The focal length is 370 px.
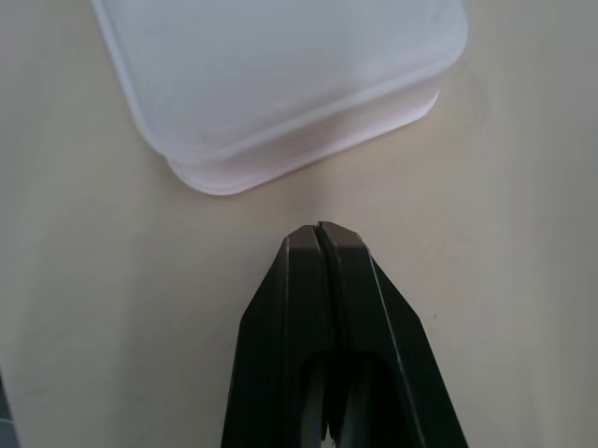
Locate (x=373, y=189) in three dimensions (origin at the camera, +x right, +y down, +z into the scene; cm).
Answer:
(2.4, -1.0, 11.0)

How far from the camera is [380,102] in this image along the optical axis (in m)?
0.098

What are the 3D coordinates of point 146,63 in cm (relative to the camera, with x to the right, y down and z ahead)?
(-4.0, -4.4, 10.0)

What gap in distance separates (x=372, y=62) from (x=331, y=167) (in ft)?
0.103

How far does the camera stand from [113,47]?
104 mm

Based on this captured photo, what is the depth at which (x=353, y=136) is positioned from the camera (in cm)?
10.9

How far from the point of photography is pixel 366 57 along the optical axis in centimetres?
9.5

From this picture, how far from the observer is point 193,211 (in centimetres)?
11.0

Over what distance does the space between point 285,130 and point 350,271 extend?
4.3cm

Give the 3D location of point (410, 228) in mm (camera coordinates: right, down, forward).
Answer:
(34, 1, 107)

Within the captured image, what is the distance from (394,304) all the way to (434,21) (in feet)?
0.259

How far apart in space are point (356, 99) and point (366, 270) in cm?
4.8

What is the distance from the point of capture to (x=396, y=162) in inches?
4.38

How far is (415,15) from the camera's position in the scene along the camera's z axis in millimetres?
97

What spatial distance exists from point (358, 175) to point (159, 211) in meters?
0.060

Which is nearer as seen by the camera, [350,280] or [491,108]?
[350,280]

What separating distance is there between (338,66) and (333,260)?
0.053 meters

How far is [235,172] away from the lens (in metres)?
0.101

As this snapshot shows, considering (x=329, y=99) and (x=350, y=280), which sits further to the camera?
(x=329, y=99)

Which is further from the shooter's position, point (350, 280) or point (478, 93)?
point (478, 93)

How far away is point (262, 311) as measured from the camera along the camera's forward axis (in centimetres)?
6.4
